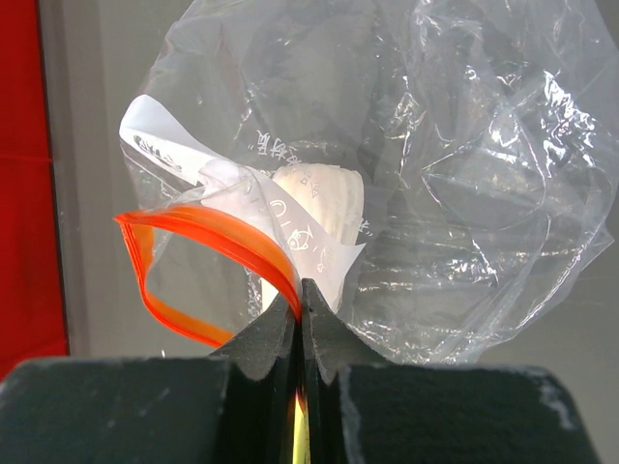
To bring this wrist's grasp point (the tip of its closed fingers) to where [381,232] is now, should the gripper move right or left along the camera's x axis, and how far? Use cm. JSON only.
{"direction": "right", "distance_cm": 4.5}

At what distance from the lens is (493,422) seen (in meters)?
0.031

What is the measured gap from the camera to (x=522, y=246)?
195 millimetres

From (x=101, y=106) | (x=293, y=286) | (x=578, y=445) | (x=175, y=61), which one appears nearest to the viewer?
(x=578, y=445)

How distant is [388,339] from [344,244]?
0.214 feet

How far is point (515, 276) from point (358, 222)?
87 millimetres

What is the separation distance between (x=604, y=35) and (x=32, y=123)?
1.191 ft

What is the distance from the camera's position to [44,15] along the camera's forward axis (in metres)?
0.291

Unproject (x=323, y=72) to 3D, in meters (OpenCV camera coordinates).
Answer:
(0.008, -0.096, 0.222)

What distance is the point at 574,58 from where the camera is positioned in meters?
0.180

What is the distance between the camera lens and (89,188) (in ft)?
0.960

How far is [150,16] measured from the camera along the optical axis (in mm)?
259

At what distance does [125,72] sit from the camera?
0.271 metres

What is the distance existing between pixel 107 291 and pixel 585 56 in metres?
0.339

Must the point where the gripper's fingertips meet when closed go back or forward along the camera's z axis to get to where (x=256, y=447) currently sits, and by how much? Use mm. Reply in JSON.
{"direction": "back", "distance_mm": 101}

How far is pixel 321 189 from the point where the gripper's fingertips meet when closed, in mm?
69

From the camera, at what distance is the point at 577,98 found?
0.181 meters

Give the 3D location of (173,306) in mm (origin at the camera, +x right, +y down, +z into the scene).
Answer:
(-99, 52, 275)

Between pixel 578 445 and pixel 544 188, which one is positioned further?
pixel 544 188

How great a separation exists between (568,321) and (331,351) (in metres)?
0.170

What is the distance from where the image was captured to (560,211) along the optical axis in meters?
0.187

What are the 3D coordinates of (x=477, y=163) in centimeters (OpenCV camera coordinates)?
(8.8, -3.8, 19.8)

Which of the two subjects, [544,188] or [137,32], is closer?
[544,188]

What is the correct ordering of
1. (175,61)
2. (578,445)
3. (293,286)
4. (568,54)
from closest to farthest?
1. (578,445)
2. (293,286)
3. (568,54)
4. (175,61)

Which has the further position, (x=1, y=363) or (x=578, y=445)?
(x=1, y=363)

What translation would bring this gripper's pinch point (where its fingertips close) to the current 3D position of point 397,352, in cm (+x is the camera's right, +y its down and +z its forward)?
(5.5, 4.8, 7.1)

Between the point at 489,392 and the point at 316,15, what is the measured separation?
23.6 centimetres
